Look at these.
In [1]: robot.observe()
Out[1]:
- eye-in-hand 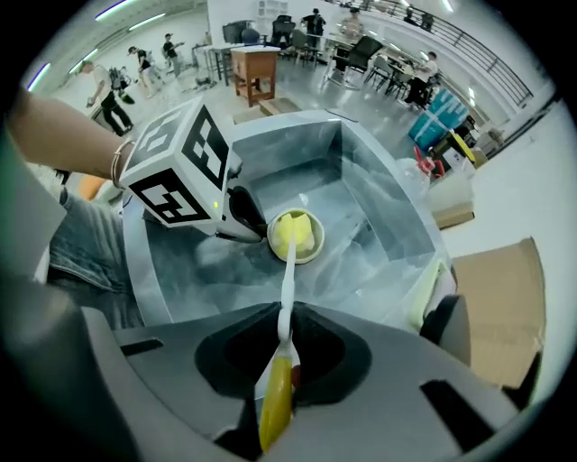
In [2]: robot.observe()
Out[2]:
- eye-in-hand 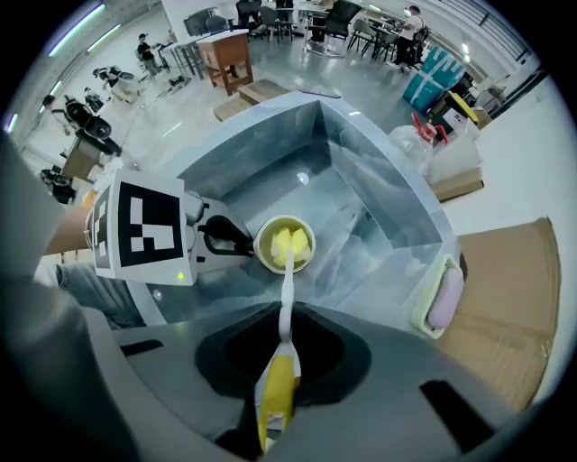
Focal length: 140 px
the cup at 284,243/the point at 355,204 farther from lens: The point at 355,204.
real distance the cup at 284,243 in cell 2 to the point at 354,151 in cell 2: 211 millimeters.
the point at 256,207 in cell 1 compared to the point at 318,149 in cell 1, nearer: The point at 256,207 in cell 1.
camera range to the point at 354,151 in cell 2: 212 millimeters.
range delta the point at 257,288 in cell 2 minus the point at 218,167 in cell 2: 61 millimeters.
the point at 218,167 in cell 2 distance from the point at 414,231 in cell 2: 368 millimeters.
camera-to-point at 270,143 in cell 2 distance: 225 millimeters.
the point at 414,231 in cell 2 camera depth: 201 millimeters.
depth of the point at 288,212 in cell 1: 221 millimeters.
